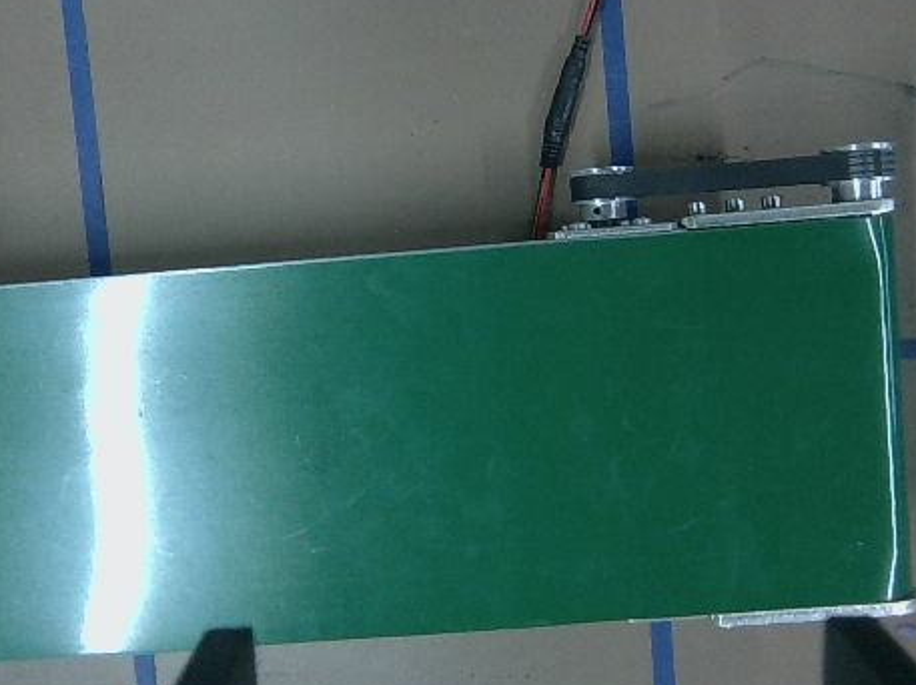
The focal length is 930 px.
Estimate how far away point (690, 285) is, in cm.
35.8
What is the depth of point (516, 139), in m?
0.42
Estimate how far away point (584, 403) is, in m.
0.36
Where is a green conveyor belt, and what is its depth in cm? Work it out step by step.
Pixel: (357, 455)
Endpoints: (343, 261), (367, 637)
Apparent size = sqrt((367 - 343)^2 + (637 - 261)^2) = 377 px
Actual size ≈ 15.1 cm
Depth = focal length * actual size / apparent size = 930 * 15.1 / 377 = 37.2 cm
